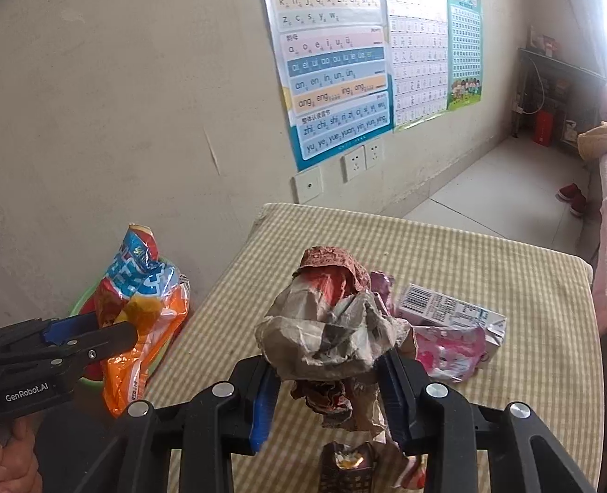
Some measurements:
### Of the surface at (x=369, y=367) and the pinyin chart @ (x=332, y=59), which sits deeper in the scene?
the pinyin chart @ (x=332, y=59)

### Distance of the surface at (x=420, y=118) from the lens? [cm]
93.4 centimetres

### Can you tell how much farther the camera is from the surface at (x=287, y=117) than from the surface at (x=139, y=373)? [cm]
48.0 centimetres

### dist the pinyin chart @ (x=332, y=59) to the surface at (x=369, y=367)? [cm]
73.5 centimetres

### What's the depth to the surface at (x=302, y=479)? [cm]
19.7 centimetres

